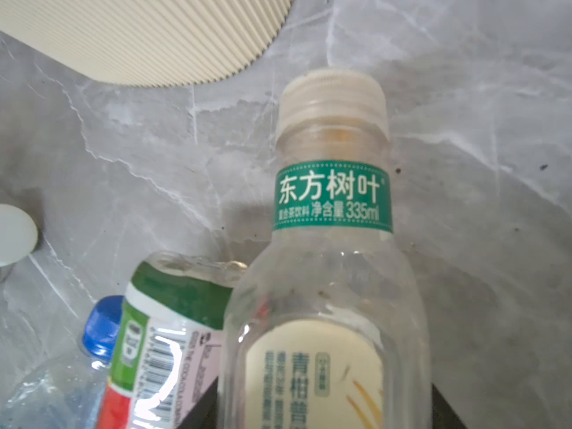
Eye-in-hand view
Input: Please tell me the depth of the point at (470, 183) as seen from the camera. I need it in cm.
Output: 13.0
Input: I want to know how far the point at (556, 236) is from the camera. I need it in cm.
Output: 11.4
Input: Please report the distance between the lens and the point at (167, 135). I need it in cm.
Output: 21.1
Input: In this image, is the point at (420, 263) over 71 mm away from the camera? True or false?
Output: true
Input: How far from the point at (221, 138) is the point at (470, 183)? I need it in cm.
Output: 14.3
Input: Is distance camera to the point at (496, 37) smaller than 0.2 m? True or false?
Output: true
